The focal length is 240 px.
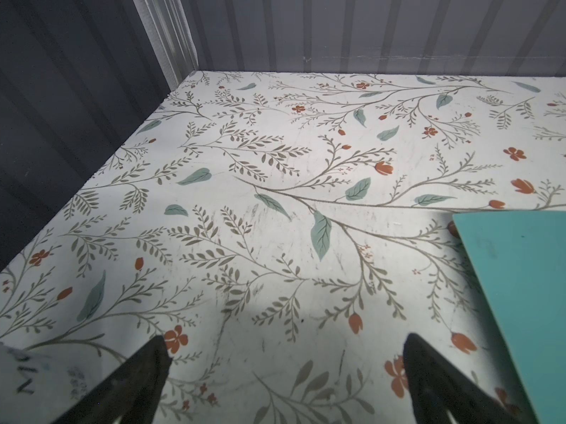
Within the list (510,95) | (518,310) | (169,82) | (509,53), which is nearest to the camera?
(518,310)

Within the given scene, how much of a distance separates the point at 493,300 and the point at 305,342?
10.7 cm

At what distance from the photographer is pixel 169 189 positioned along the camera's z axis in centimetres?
22.1

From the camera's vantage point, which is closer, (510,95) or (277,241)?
(277,241)

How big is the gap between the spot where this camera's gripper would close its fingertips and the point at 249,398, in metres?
0.052

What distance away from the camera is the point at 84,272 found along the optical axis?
0.176m

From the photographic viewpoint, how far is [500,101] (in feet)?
0.854

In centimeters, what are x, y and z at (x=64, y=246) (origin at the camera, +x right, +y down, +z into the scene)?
(-17.6, 2.6, 19.2)

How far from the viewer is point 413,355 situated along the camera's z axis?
0.087 m

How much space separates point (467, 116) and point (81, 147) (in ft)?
1.403

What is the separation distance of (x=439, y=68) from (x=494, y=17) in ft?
0.221

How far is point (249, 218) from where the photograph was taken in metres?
0.193

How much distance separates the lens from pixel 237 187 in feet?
0.707

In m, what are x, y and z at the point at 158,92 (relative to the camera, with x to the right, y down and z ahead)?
(-0.200, -0.179, 0.383)

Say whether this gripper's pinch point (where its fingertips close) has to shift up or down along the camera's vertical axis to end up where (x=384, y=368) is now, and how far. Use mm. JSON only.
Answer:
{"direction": "down", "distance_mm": 26}

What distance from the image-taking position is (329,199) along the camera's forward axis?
0.652ft

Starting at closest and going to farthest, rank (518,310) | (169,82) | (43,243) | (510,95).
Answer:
(518,310), (43,243), (510,95), (169,82)

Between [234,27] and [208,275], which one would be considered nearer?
[208,275]

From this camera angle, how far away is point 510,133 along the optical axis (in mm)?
228

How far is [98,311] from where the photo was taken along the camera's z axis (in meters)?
0.158

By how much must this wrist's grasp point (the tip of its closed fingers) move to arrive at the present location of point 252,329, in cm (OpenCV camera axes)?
(-1.8, 1.5, 5.0)

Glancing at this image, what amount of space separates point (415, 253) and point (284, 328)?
0.100 m

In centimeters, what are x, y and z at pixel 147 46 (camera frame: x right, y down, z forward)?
(-20.0, -22.8, 35.3)

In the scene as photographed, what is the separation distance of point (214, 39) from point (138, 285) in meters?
0.376

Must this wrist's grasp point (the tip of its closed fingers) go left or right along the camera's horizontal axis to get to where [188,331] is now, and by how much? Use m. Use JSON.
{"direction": "left", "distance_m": 0.057}

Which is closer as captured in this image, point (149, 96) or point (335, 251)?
point (335, 251)

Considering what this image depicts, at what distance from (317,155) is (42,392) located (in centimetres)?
22.5
